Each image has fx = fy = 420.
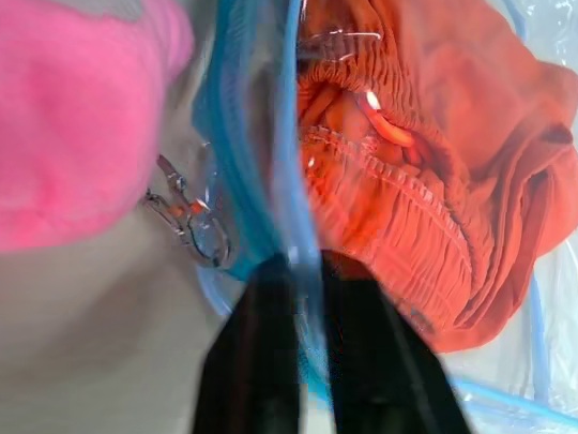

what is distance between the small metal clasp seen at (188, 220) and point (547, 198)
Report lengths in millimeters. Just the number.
139
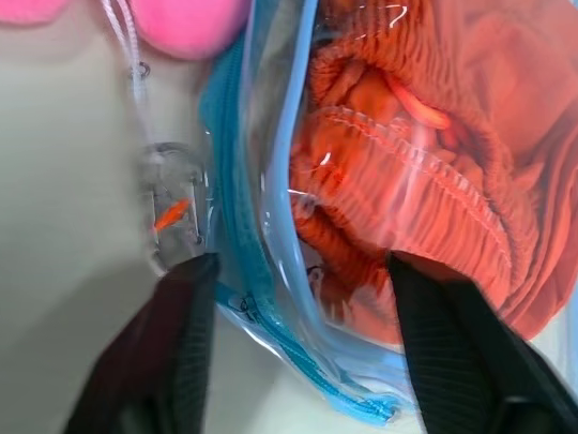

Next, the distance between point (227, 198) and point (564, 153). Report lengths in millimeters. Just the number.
119
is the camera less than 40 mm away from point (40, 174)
nope
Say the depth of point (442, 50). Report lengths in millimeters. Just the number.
115
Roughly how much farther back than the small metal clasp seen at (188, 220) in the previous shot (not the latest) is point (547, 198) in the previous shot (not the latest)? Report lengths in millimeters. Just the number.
58
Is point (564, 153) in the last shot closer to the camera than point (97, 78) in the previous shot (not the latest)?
nope
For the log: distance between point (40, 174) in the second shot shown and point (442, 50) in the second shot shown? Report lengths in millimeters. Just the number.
107
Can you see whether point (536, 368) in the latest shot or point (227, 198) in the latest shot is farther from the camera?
point (227, 198) in the latest shot
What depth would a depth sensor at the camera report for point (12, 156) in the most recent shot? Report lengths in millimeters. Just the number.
96
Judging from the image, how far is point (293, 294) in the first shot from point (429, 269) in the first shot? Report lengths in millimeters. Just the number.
71
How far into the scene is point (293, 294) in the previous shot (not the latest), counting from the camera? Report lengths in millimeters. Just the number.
79
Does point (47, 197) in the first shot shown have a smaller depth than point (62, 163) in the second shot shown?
yep
